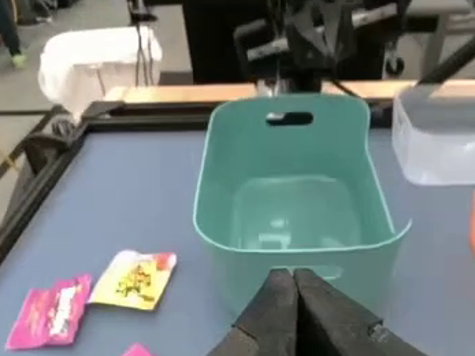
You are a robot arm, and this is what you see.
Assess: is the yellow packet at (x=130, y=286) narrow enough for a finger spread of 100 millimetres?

Yes

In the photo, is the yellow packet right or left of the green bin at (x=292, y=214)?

Left

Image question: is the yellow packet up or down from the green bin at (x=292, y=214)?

Down

